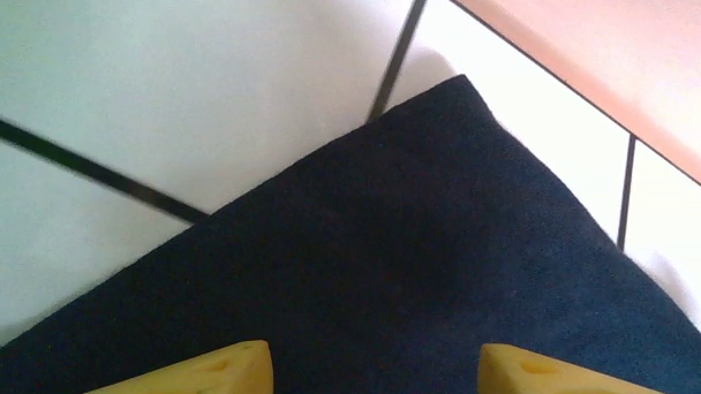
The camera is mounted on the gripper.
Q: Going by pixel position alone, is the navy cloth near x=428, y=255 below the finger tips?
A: no
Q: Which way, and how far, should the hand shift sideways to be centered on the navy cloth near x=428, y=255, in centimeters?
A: 1.5cm right
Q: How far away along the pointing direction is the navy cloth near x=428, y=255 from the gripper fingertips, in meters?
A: 0.032m
